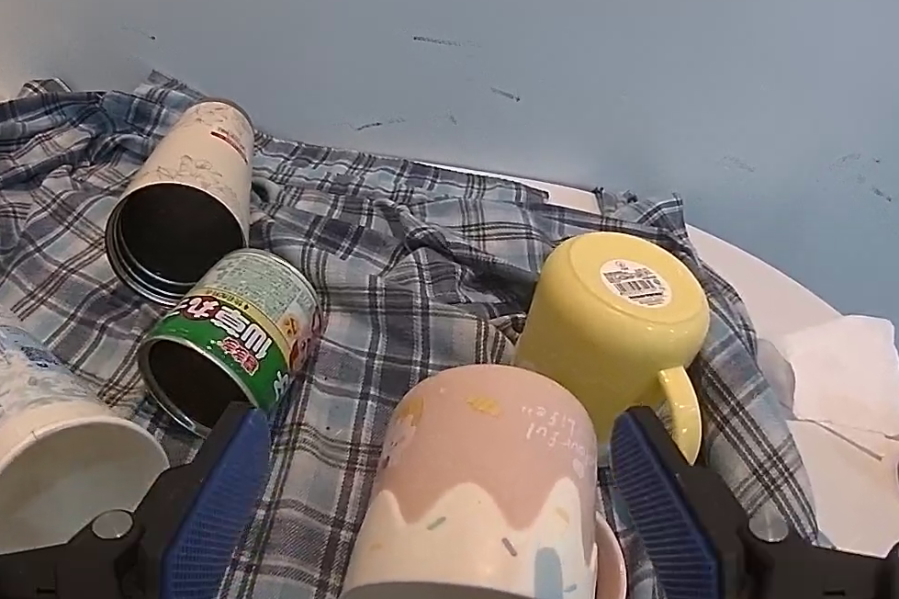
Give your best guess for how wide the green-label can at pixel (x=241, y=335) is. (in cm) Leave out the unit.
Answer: 5.9
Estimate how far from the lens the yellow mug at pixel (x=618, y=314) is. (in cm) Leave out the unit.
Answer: 22.2
